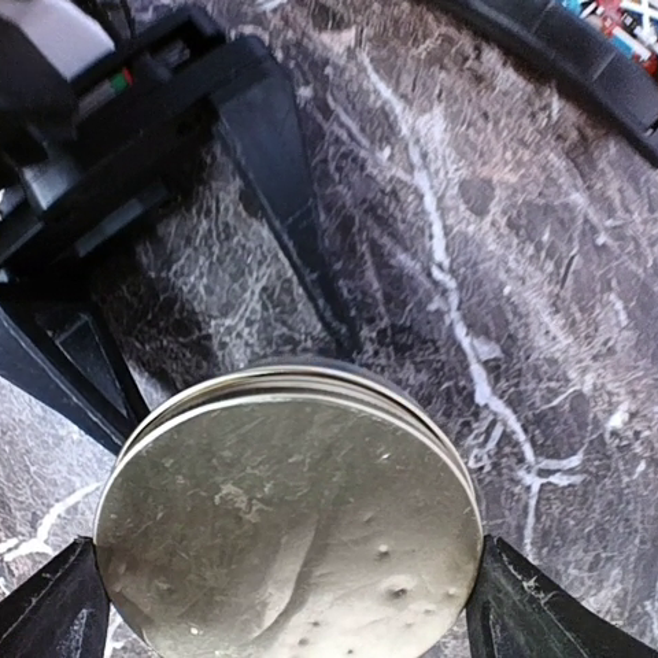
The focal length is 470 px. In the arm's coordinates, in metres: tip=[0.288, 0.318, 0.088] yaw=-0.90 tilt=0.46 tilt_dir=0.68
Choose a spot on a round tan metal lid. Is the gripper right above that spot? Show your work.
Round tan metal lid: at (280, 524)
Spot straight below the gripper: (286, 568)
Offset right in the image ≈ -0.001 m
Offset up in the image ≈ 0.015 m
Image right, in the arm's axes = (cos(yaw), sin(yaw)) = (cos(-0.90), sin(-0.90)) = (0.622, -0.783)
Image up, in the arm's axes = (-sin(yaw), cos(yaw)) = (0.783, 0.622)
Move = offset right * image right + offset up * image up = -0.001 * (0.622, -0.783) + 0.015 * (0.783, 0.622) = (0.011, 0.010) m
New position = tip + move = (0.288, 0.318) + (0.011, 0.010) = (0.299, 0.328) m
Length of the move = sqrt(0.011^2 + 0.010^2) = 0.015 m
Lined up (within 0.02 m)? 0.015 < 0.02, so yes
